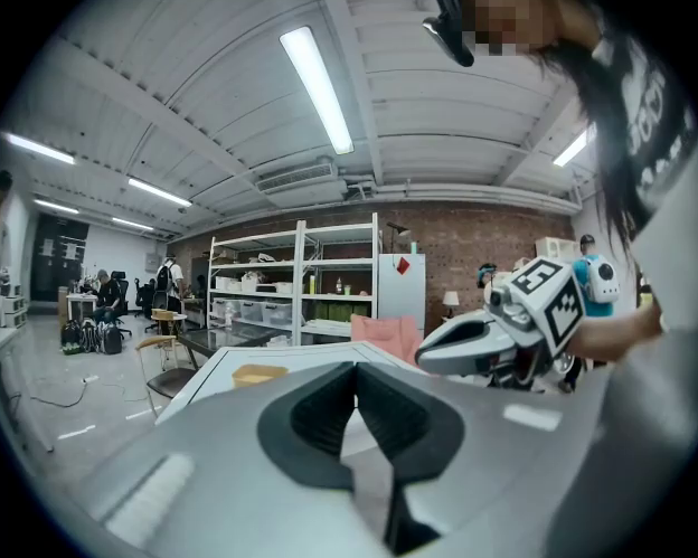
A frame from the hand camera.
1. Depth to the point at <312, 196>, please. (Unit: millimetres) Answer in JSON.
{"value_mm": 2547}
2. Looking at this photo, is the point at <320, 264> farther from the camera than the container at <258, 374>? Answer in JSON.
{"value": true}
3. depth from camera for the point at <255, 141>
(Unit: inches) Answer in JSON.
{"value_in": 65.1}
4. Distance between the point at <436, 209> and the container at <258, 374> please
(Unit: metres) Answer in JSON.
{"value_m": 2.931}
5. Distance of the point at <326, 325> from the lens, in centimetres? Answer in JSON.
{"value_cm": 210.9}
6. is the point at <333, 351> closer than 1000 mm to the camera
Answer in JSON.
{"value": true}
